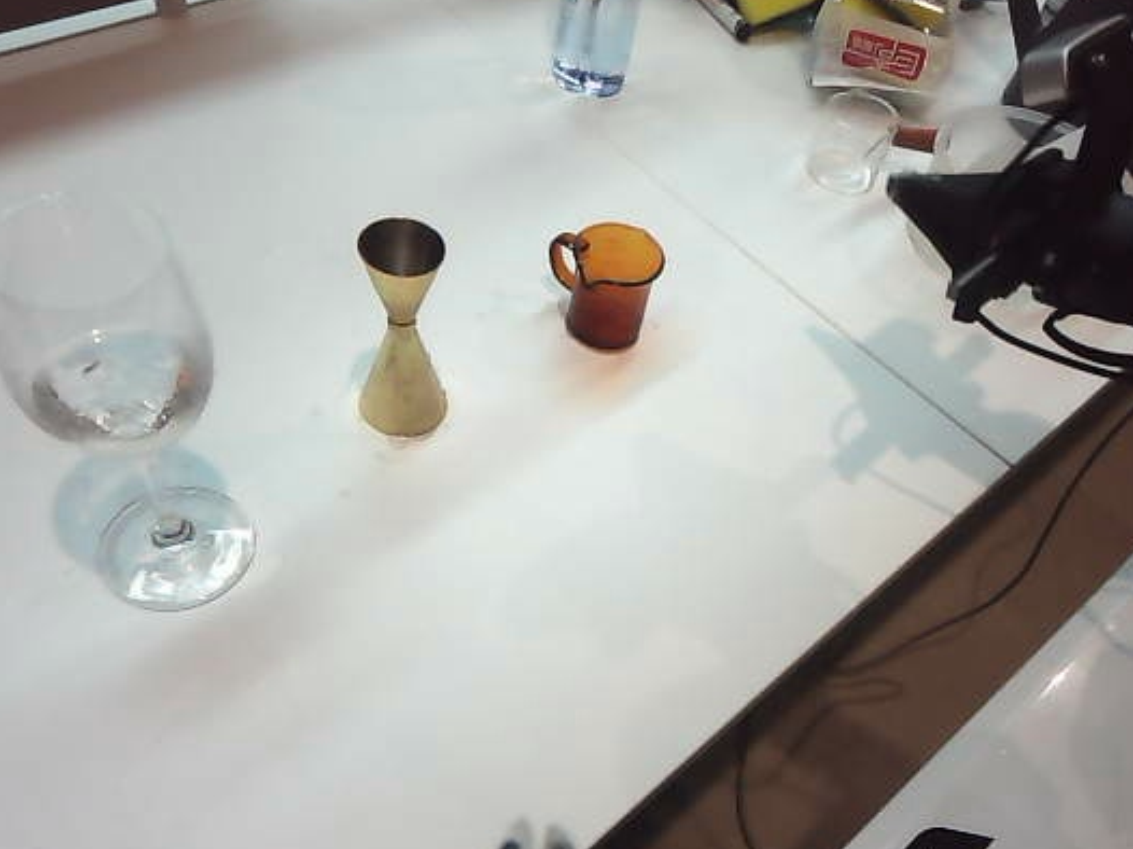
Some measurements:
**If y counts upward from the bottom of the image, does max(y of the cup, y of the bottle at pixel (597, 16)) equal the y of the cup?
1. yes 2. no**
2. no

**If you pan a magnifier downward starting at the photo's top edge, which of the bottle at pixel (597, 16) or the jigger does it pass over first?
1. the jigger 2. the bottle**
2. the bottle

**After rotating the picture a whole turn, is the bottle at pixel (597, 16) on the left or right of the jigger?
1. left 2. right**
2. right

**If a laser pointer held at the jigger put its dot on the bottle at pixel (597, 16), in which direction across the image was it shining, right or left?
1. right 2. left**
1. right

